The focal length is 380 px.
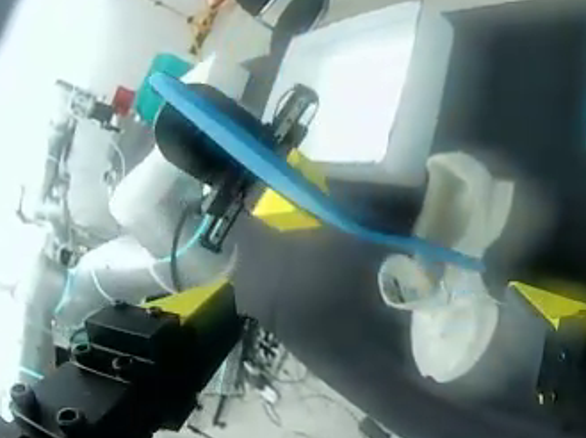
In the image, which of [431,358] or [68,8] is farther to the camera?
[68,8]

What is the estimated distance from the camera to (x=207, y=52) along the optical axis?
4132mm

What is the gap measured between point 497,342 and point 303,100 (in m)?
0.37

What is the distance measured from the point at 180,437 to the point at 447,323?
3315mm

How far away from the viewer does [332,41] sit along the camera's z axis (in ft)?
2.41

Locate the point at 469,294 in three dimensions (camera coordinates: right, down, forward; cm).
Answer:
(19.3, 9.2, 38.8)

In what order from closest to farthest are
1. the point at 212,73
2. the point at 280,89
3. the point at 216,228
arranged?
the point at 216,228, the point at 280,89, the point at 212,73

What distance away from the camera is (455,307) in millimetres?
376

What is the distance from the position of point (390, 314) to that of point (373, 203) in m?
0.19

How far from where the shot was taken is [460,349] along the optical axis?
393 millimetres

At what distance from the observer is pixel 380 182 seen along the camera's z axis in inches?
23.97

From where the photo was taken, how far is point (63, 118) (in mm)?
1380

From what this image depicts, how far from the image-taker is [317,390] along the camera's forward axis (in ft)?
5.61

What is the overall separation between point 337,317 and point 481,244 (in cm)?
30.1

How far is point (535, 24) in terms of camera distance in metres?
0.42

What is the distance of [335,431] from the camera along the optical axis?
61.81 inches

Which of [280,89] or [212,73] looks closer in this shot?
[280,89]

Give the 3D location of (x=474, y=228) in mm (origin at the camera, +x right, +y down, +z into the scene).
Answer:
(206, 17, 398)

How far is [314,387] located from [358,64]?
1.54 meters

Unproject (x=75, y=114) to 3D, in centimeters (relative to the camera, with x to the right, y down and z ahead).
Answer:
(-98.5, -39.4, 142.5)

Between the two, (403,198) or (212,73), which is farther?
(212,73)

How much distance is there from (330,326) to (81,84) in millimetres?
4252

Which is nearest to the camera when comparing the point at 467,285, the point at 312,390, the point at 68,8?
the point at 467,285
